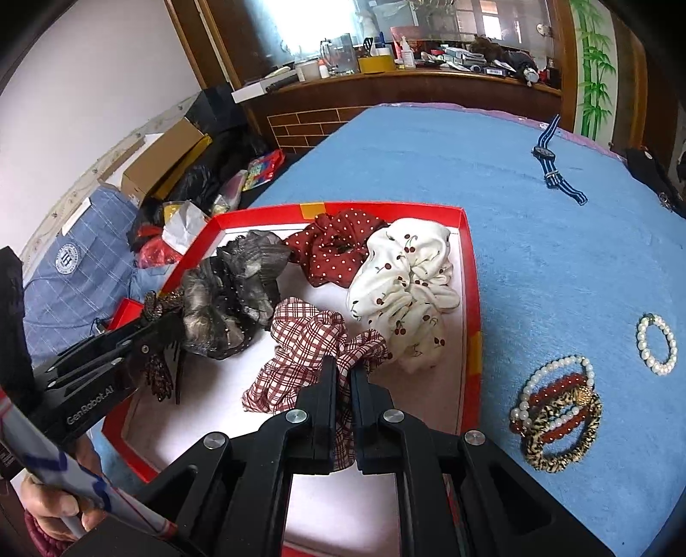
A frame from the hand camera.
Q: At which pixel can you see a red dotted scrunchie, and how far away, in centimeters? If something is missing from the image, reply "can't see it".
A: (x=334, y=249), 18.8 cm
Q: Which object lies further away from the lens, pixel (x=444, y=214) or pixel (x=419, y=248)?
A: pixel (x=444, y=214)
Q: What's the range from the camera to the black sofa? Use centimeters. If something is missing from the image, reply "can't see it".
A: can't see it
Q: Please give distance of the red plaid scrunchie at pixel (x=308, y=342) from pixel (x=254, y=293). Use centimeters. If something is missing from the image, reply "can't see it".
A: around 5.9 cm
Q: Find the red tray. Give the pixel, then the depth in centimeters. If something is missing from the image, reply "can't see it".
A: (x=470, y=274), 16.2 cm
